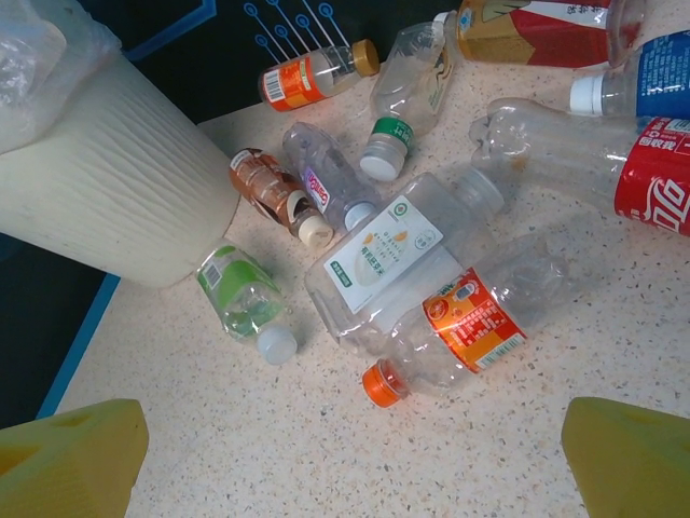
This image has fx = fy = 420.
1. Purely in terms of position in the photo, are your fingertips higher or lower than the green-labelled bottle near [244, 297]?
lower
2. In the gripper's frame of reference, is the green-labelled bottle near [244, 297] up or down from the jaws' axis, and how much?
12.4 cm down
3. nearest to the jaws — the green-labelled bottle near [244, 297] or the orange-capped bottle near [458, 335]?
the orange-capped bottle
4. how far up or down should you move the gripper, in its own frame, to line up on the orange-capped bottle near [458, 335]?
8.3 cm down
